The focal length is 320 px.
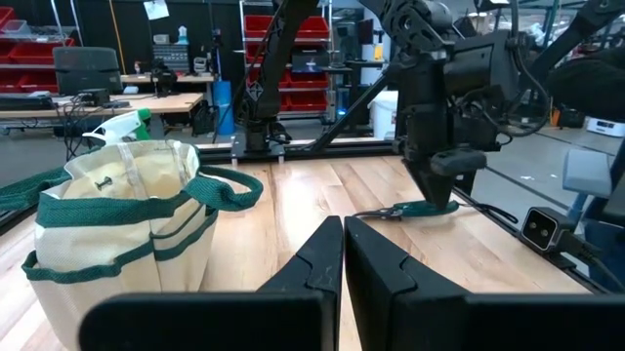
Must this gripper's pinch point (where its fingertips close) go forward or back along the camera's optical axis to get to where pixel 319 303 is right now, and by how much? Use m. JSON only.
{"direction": "back", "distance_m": 0.073}

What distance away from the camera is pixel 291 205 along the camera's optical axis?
0.543 m

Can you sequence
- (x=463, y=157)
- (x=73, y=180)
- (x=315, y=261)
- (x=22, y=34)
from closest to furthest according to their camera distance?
(x=315, y=261) → (x=73, y=180) → (x=463, y=157) → (x=22, y=34)

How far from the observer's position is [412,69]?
1.310 feet

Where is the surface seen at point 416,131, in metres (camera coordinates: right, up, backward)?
(0.134, 0.063, -0.420)

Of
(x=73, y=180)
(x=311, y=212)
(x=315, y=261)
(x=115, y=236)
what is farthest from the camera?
(x=311, y=212)

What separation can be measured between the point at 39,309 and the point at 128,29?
3.577 meters

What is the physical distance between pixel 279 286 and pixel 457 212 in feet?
1.710

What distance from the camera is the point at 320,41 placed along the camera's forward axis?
3.129 m

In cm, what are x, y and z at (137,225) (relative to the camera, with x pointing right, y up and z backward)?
(-12.6, -3.3, -22.3)

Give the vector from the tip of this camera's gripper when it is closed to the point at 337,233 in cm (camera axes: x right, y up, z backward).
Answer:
(-0.4, 0.3, 2.0)

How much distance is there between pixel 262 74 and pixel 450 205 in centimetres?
43.7

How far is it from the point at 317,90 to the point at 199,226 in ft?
10.287

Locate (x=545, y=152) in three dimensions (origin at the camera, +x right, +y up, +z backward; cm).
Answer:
(229.1, 26.0, -311.6)

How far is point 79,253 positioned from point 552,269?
480 millimetres

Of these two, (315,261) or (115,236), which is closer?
(315,261)

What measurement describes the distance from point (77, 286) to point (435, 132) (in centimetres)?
39.7

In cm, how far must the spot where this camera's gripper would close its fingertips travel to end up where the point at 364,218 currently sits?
39.6

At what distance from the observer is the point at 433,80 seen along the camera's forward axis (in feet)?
1.296

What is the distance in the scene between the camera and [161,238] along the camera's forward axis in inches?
9.36

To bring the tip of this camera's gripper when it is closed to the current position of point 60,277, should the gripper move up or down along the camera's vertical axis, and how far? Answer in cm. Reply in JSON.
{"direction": "down", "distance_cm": 4.7}

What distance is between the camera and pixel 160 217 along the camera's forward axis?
0.764 feet

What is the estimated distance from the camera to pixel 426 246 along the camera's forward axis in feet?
1.407

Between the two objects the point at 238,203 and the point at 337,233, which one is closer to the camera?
the point at 337,233

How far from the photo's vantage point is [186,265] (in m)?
0.274

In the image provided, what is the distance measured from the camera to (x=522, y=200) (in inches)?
82.25

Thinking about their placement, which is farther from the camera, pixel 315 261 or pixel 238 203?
pixel 238 203
